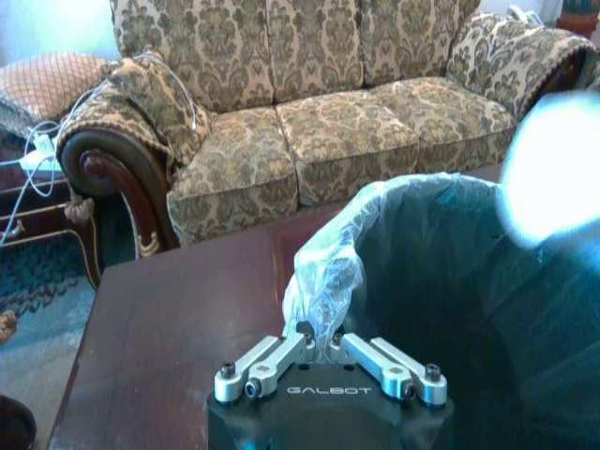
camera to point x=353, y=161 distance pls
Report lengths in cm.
129.4
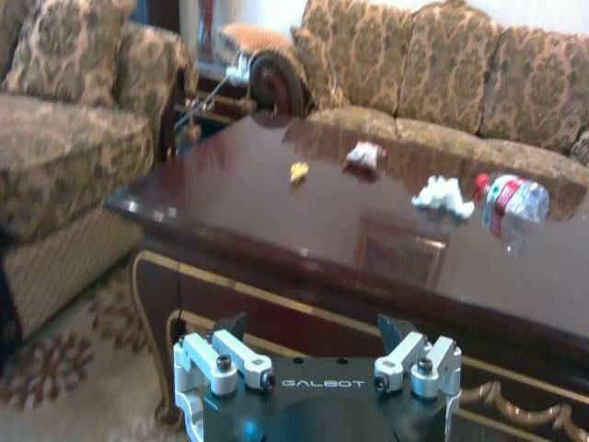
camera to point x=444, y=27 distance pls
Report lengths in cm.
193.9
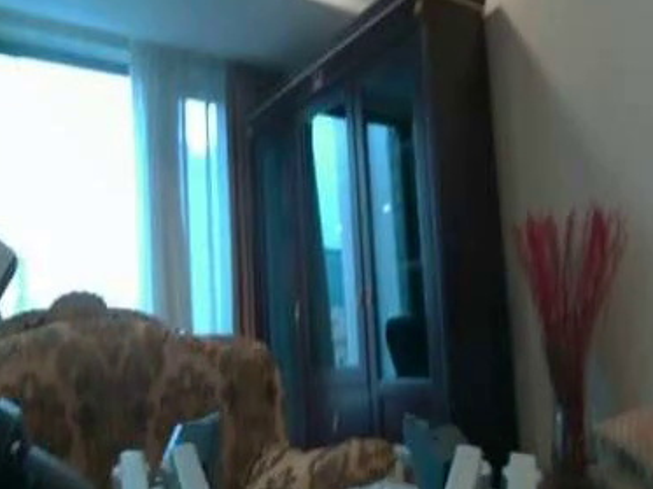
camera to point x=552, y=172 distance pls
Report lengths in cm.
244.1
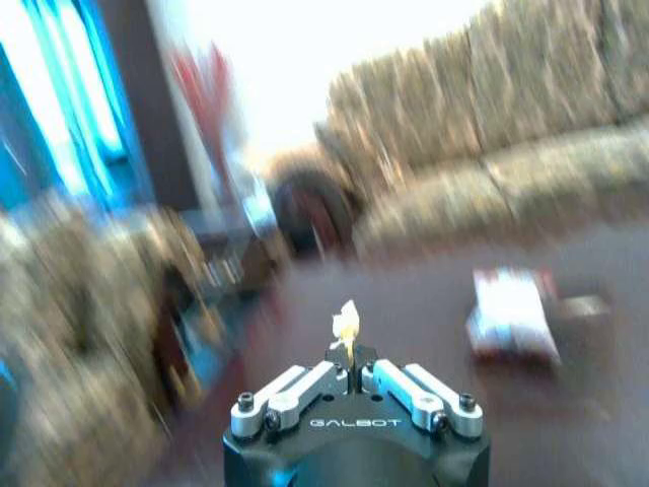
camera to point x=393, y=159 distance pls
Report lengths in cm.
152.4
